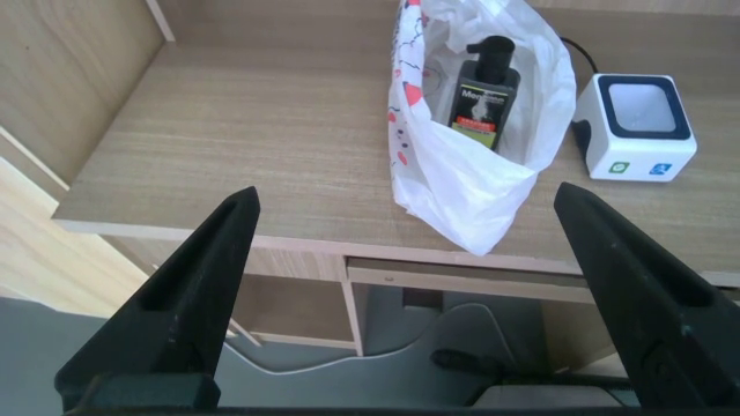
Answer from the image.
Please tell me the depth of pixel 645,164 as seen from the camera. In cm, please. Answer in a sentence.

The camera sees pixel 645,164 at a depth of 41.3 centimeters.

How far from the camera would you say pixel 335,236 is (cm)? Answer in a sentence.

Pixel 335,236 appears at a camera distance of 39.6 centimeters.

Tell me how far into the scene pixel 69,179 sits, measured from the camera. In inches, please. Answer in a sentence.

The z-distance from the camera to pixel 69,179 is 18.4 inches.

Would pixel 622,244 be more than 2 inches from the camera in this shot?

Yes

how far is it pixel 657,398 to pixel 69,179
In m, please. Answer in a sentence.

In the real scene, pixel 657,398 and pixel 69,179 are separated by 0.579 meters, point to point.

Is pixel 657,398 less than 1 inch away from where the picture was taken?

No

